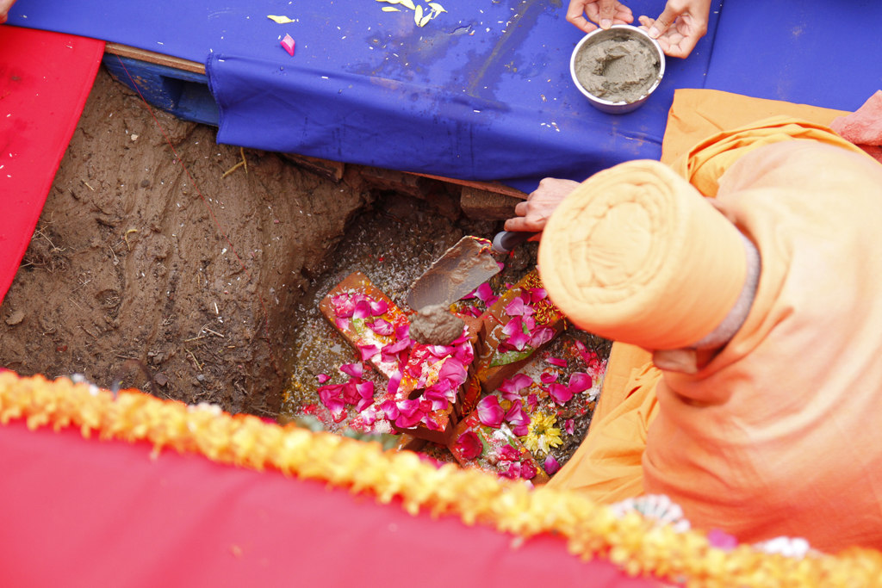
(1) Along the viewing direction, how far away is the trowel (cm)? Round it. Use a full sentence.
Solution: Measured from the camera, the trowel is 94cm away.
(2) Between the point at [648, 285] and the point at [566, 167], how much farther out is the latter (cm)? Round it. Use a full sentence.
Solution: How much farther the point at [566, 167] is than the point at [648, 285] from the camera: 45cm.
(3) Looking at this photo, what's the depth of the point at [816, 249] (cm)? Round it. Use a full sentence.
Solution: The point at [816, 249] has a depth from the camera of 48cm.
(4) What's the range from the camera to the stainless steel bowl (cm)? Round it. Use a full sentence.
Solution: Along the camera's viewing axis, the stainless steel bowl is 85cm out.
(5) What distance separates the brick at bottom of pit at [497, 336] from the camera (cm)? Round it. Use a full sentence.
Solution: The estimated depth of the brick at bottom of pit at [497, 336] from the camera is 106cm.
